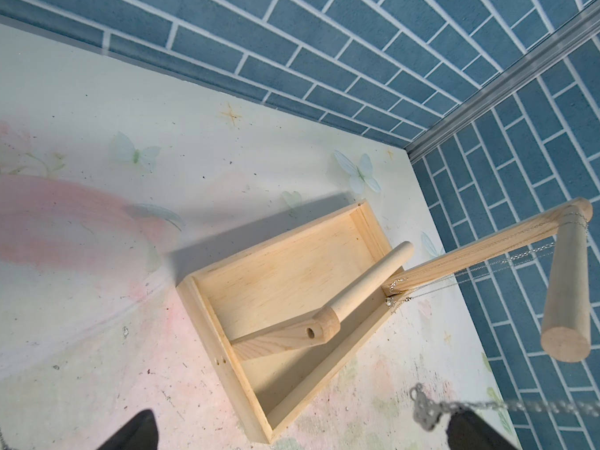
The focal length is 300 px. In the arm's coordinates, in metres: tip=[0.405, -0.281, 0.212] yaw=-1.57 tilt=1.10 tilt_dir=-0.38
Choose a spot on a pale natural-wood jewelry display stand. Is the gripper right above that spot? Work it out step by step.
Pale natural-wood jewelry display stand: at (287, 306)
Going straight down, the gripper lands at: (152, 417)
Error right in the image ≈ 0.121 m
Error up in the image ≈ 0.106 m
Image right, in the arm's axes = (cos(yaw), sin(yaw)) = (cos(-1.57), sin(-1.57)) = (0.001, -1.000)
Image up, in the arm's axes = (-sin(yaw), cos(yaw)) = (1.000, 0.001)
Move = error right × image right + error up × image up = 0.121 × (0.001, -1.000) + 0.106 × (1.000, 0.001) = (0.106, -0.121) m
Target = tip + move = (0.405, -0.281) + (0.106, -0.121) = (0.511, -0.402) m
Length of the move = √(0.106² + (-0.121)²) = 0.161 m
Lined up (within 0.02 m)? 0.161 ≥ 0.02, so no
